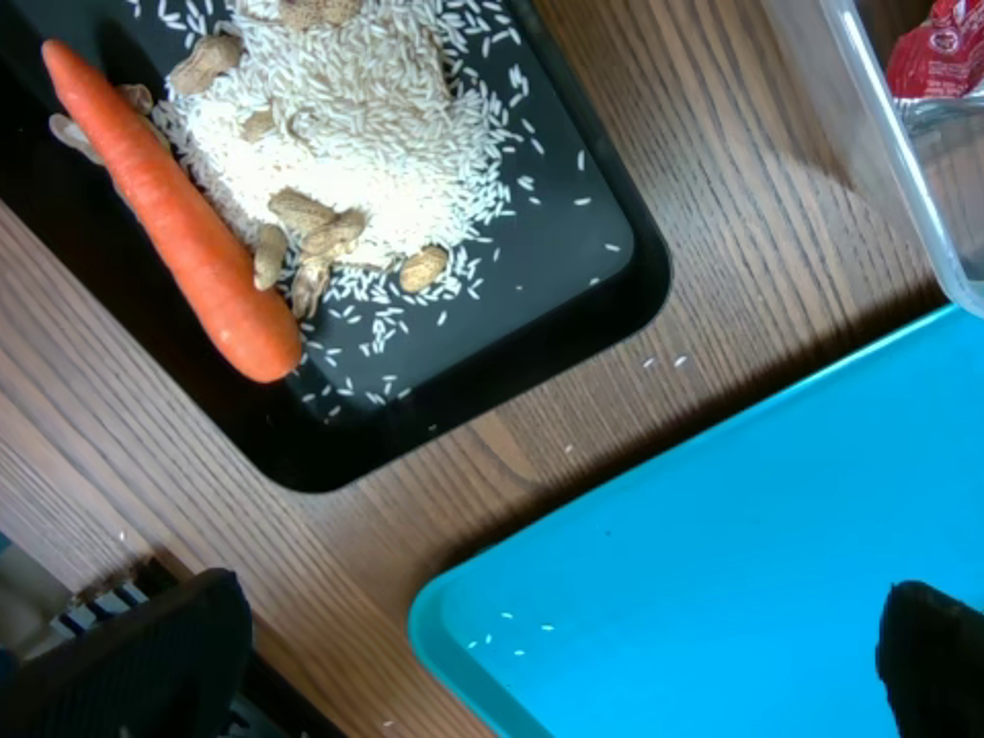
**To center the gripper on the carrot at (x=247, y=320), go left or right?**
left

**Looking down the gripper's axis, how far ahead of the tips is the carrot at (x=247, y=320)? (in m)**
0.17

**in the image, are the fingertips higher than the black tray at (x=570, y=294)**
no

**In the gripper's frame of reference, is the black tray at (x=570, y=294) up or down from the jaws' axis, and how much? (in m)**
0.02 down

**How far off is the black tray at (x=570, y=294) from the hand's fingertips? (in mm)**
195

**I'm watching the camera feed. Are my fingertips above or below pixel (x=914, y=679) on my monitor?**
above

